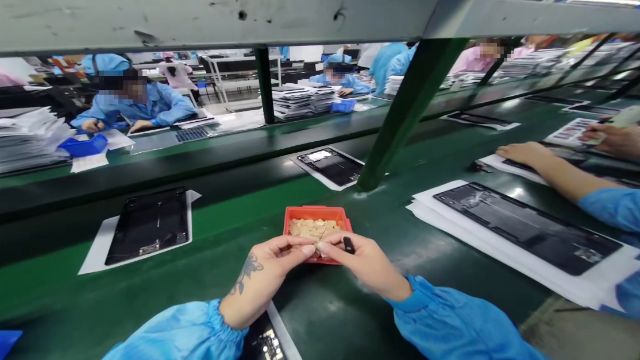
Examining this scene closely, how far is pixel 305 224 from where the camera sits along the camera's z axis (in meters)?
0.42

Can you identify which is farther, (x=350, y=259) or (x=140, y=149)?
(x=140, y=149)

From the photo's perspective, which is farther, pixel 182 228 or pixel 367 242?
pixel 182 228

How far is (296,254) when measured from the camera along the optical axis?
23.4cm

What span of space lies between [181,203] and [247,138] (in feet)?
2.10

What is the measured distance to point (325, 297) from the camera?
0.32 meters

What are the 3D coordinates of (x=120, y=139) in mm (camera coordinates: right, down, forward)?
(-1020, -280, 750)

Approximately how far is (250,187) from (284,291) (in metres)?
0.34

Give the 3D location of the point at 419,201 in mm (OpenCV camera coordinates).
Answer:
(240, 70, 511)

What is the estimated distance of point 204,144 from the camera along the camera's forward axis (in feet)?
2.79

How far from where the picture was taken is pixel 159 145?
0.71 m

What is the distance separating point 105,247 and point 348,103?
1341 mm

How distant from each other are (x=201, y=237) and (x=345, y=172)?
47.9 cm

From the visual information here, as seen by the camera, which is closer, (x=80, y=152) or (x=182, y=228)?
(x=182, y=228)

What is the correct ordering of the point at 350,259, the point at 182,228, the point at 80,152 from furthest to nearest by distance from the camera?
the point at 80,152, the point at 182,228, the point at 350,259

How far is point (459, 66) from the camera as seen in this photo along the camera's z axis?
6.529 ft

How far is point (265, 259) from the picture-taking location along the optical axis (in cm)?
21.8

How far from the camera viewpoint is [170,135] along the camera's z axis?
79.8 centimetres

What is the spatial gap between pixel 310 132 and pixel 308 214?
0.89 meters

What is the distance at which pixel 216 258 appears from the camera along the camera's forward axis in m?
0.34

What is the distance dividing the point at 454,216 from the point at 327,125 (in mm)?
937

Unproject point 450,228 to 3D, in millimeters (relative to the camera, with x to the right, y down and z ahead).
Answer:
(271, 137, 456)

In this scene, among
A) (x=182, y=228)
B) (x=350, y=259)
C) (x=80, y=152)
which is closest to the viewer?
(x=350, y=259)
